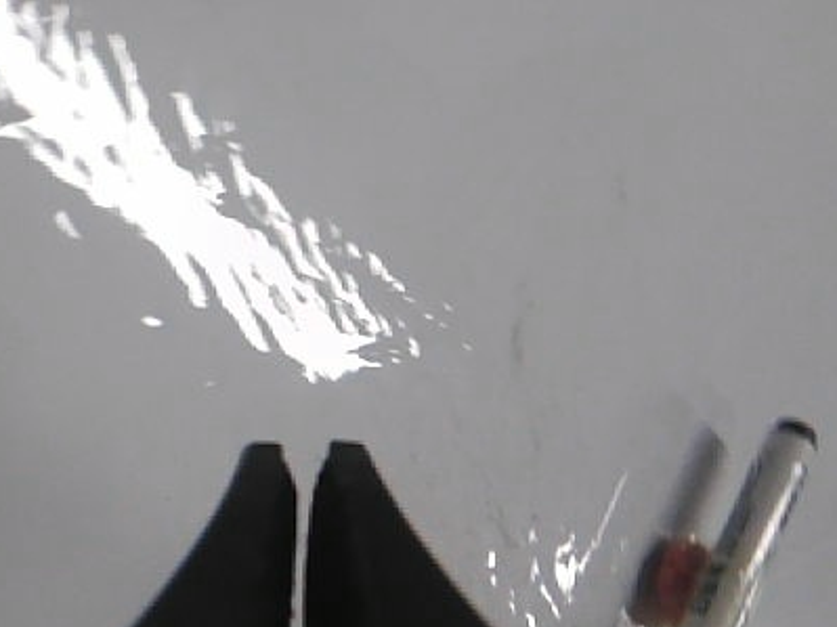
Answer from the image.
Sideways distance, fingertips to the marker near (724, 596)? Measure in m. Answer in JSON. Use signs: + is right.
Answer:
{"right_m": 0.128}
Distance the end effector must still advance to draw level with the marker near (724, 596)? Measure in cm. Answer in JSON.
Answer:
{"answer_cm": 15.7}
